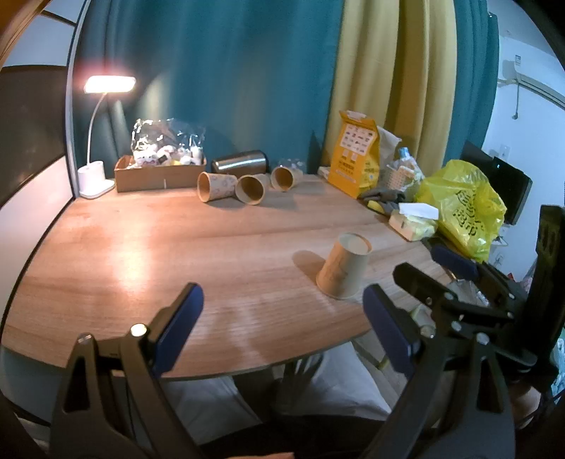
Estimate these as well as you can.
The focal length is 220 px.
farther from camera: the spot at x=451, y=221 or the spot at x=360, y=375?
The spot at x=451, y=221
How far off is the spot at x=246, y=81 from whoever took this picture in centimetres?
53 cm
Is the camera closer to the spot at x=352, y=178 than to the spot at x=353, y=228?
No
